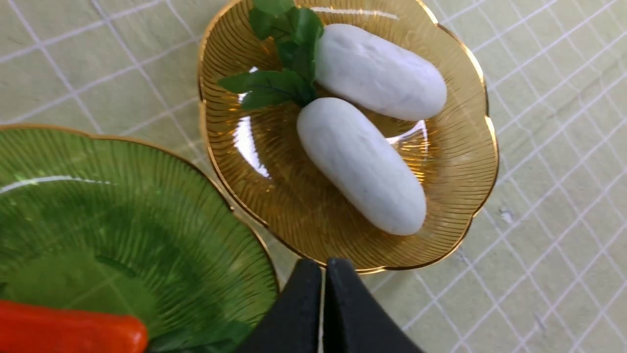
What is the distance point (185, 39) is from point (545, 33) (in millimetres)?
388

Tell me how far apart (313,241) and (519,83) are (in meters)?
0.291

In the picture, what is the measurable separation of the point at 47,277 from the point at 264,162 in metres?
0.160

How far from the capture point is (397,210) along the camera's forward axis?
0.322 m

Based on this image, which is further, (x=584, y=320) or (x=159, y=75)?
(x=584, y=320)

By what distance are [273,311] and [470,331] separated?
1.082 ft

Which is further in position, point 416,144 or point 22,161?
point 416,144

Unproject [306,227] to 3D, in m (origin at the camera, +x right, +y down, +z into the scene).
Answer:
(-0.007, 0.034, 0.331)

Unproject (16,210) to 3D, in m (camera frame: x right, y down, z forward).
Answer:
(-0.180, 0.017, 0.267)

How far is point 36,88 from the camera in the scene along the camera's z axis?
296 mm

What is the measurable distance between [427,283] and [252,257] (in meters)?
0.158

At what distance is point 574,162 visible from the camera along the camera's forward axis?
459 mm

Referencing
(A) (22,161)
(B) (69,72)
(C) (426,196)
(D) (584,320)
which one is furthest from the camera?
(D) (584,320)

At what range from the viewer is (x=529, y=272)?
0.405 m

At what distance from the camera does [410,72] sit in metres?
0.344

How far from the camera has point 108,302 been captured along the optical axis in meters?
0.285

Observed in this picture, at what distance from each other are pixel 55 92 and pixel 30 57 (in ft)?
0.096

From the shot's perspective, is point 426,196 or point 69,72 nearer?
point 69,72

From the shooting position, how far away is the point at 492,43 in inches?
18.01

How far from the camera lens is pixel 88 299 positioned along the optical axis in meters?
0.282

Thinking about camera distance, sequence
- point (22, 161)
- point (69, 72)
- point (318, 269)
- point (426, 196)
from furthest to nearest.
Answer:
point (426, 196) → point (69, 72) → point (22, 161) → point (318, 269)

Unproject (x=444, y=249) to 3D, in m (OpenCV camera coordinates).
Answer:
(0.098, 0.051, 0.336)

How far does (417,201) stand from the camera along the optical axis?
0.330 metres
